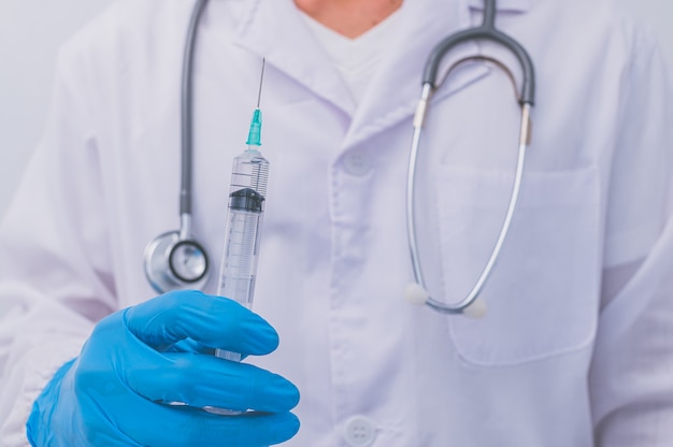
Operator: how long is the thing, the syringe needle @ 256,115
(in centimeters) Answer in a sentence.
Robot: The longest side of the syringe needle @ 256,115 is approximately 4.9 centimeters.
Operator: How wide is the stethoscope chest piece, for grasping purposes? (in centimeters) Answer in a sentence.
Robot: The stethoscope chest piece is roughly 4.5 centimeters across.
Operator: I'm about to grab the lab coat pocket. How wide is it? (in centimeters) Answer in a sentence.
Robot: The real-world width of the lab coat pocket is close to 11.3 centimeters.
Operator: Of the two, the syringe needle @ 256,115 and the lab coat pocket, which is closest to the camera? Answer in a sentence.
Robot: Of the two, the syringe needle @ 256,115 and the lab coat pocket, the one nearest the camera is the syringe needle.
